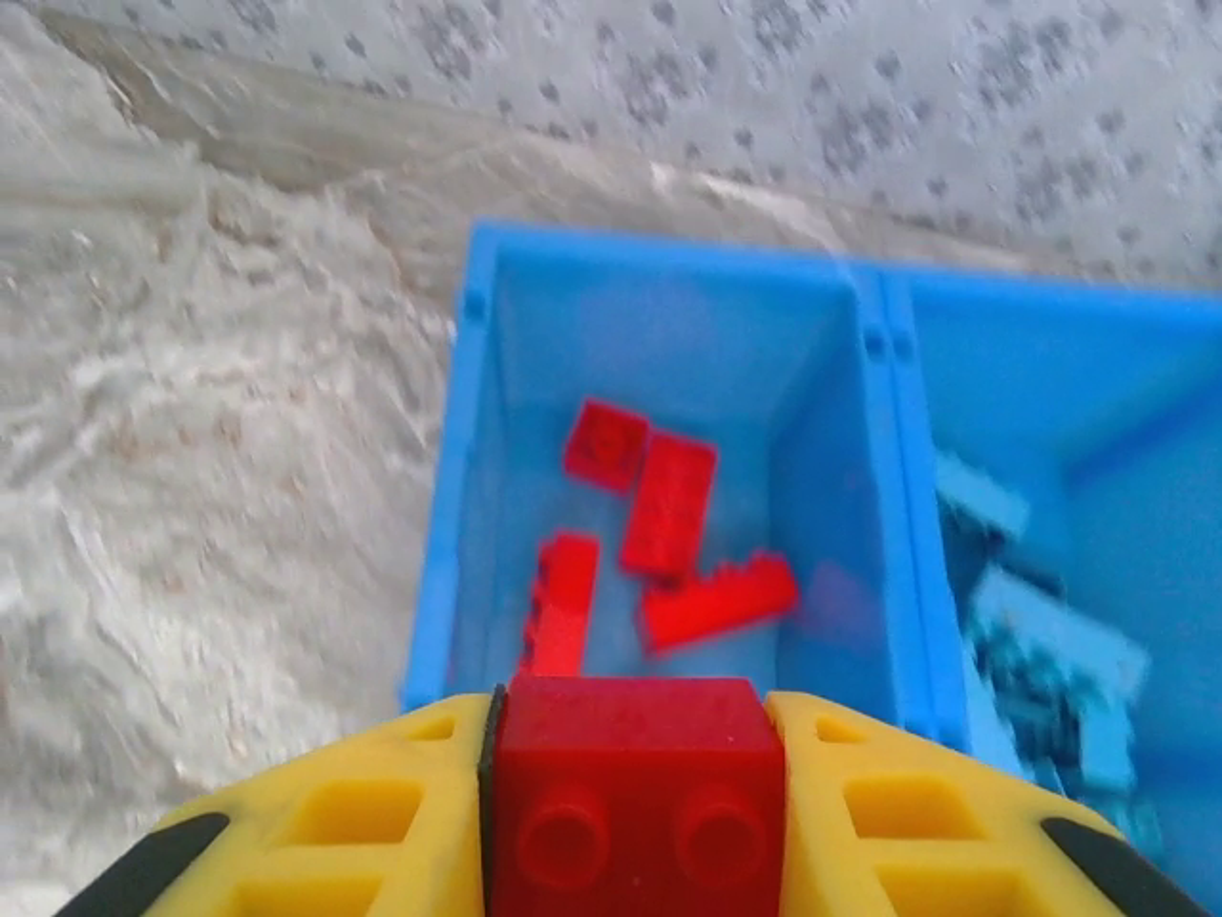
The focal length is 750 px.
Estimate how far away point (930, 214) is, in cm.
44.7
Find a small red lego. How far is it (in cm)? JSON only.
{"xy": [604, 449], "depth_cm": 33.5}
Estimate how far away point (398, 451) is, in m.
0.351
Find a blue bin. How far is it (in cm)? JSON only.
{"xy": [749, 352], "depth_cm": 32.0}
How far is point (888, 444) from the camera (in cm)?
25.1
